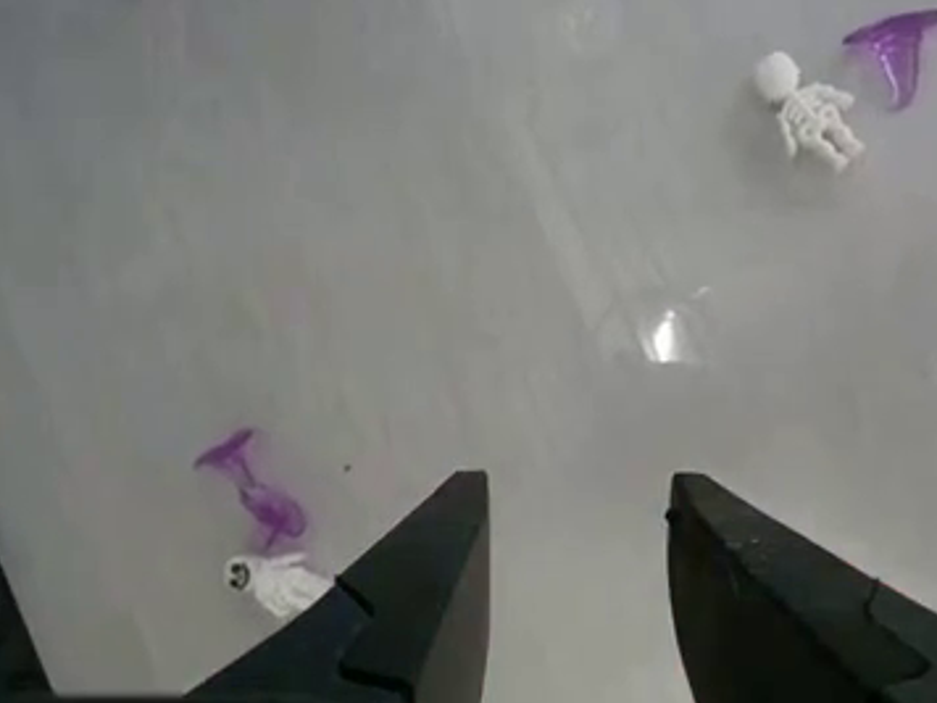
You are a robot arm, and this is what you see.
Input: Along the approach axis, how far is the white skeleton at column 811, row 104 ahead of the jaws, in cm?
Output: 13.1
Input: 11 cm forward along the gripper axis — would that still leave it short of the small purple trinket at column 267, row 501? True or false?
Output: True
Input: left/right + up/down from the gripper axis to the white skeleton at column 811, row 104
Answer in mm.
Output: right by 64 / up by 44
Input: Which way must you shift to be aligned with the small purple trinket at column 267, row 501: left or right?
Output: left
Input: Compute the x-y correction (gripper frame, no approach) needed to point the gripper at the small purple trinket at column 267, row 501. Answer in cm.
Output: left by 9.3 / down by 8.1
